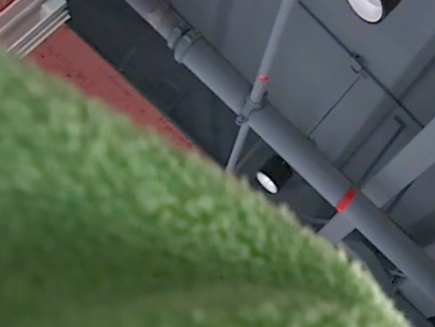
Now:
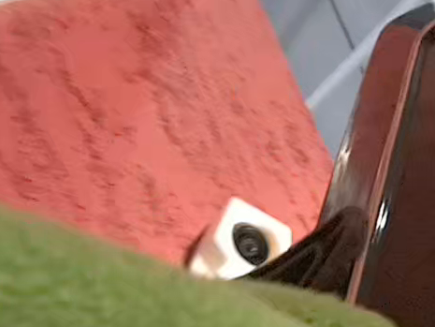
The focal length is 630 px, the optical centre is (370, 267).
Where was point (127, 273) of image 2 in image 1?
moved
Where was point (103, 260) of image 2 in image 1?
moved
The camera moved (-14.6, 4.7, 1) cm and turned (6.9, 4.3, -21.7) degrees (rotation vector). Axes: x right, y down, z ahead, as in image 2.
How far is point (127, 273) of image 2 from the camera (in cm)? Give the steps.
Match in image 1: it moved, so can't triangulate
Estimated depth ≈ 6.4 cm
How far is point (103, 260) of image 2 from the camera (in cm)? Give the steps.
Match in image 1: it moved, so can't triangulate
Estimated depth ≈ 6.4 cm
